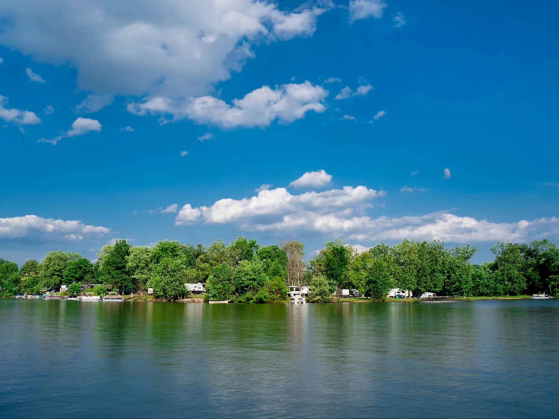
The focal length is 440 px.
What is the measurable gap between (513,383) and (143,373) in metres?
23.0

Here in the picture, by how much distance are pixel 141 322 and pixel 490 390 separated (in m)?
52.7

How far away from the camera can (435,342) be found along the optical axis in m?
44.3

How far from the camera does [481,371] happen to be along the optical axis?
98.4ft

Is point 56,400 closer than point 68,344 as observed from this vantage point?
Yes

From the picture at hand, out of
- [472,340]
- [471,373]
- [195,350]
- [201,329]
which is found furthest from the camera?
[201,329]

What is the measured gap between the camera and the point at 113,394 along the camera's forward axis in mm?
23847

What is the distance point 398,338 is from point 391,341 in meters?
3.31

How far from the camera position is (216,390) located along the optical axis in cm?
2443

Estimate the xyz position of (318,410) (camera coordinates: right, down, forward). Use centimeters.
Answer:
(182, 951, 2098)

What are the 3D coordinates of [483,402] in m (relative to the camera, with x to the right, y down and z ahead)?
(10.39, 9.86, 22.66)

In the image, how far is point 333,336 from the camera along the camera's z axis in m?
49.6

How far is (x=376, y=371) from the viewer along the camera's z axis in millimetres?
29900

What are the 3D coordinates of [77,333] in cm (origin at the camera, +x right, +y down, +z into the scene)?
(-2329, 1437, 5087)

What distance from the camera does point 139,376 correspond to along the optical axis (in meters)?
28.0

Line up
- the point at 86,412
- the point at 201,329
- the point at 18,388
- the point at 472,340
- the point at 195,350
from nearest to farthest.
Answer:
the point at 86,412 < the point at 18,388 < the point at 195,350 < the point at 472,340 < the point at 201,329

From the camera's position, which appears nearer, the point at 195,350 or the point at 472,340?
the point at 195,350

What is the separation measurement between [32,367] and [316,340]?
25990 mm

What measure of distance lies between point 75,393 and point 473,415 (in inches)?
800

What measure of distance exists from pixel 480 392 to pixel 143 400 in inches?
716

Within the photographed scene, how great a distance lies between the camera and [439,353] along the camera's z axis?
3759cm

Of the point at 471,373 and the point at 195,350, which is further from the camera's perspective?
the point at 195,350

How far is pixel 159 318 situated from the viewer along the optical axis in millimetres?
74986
